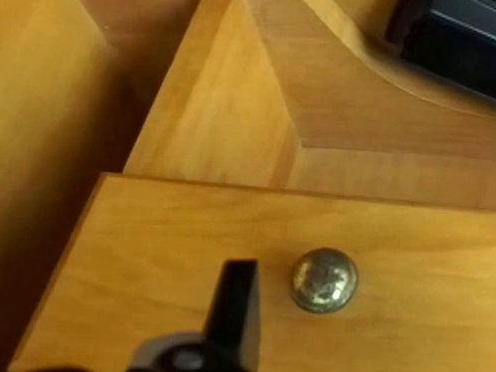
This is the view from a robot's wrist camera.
<question>Give me the range from the camera to the knob.</question>
<answer>Approx. 221 millimetres</answer>
<question>How much jaw opening does the knob require?</question>
<answer>Approx. 20 millimetres</answer>
